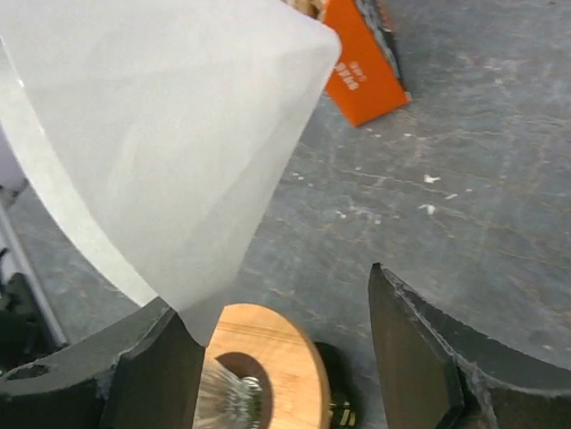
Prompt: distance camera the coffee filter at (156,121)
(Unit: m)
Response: roughly 0.101 m

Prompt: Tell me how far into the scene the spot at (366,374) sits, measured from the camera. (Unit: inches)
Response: roughly 13.6 in

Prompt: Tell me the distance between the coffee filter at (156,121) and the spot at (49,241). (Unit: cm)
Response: roughly 58.4 cm

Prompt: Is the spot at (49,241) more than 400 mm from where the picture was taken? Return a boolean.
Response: true

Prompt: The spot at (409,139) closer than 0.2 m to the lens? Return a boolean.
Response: false

